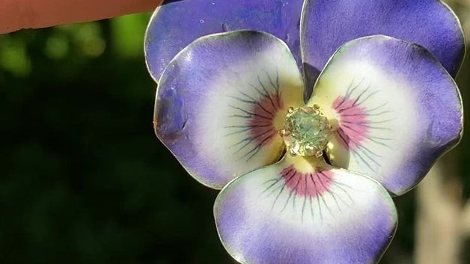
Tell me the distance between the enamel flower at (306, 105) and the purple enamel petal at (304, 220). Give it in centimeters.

1.3 cm

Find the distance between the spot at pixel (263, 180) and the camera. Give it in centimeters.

11.4 cm

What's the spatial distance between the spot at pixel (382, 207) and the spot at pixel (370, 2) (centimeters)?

2.1 cm

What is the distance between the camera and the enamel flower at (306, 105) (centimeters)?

11.8 cm

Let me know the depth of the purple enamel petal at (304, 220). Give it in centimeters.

11.2 cm

